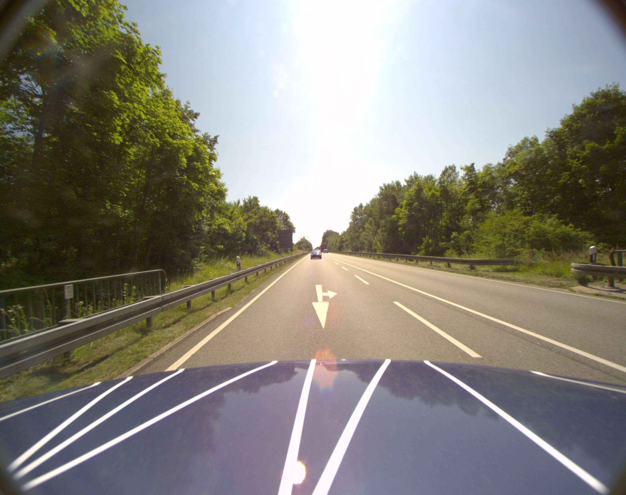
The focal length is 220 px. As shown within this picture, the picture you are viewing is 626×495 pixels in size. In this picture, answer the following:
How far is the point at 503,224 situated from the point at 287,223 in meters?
46.4

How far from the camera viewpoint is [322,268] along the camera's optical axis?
18.6m

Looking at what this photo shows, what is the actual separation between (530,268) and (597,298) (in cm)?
528

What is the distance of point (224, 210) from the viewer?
20.9m

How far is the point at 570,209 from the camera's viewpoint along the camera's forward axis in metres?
15.6

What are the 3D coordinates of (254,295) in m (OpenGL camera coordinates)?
(-2.18, -1.68, -8.07)

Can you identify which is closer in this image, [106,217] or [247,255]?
[106,217]

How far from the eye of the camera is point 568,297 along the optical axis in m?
6.78

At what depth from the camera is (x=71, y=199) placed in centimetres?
576

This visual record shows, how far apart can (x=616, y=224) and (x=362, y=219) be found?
138ft

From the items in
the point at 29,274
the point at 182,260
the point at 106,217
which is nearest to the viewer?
the point at 106,217

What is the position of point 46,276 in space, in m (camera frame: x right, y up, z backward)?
(-9.04, -0.90, -7.42)

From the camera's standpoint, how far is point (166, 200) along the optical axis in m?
9.89

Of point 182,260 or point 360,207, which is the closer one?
point 182,260

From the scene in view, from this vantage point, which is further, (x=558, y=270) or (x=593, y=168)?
(x=593, y=168)

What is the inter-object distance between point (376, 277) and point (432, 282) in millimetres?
2874

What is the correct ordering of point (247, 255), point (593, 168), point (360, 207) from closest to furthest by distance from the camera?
point (593, 168) → point (247, 255) → point (360, 207)

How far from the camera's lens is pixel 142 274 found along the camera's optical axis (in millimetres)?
9919

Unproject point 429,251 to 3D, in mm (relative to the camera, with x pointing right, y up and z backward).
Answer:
(11735, -113, -22398)

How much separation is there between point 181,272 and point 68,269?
457 cm

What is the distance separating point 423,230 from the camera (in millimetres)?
28340

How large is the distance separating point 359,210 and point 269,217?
104 feet

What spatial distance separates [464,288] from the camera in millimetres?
8577
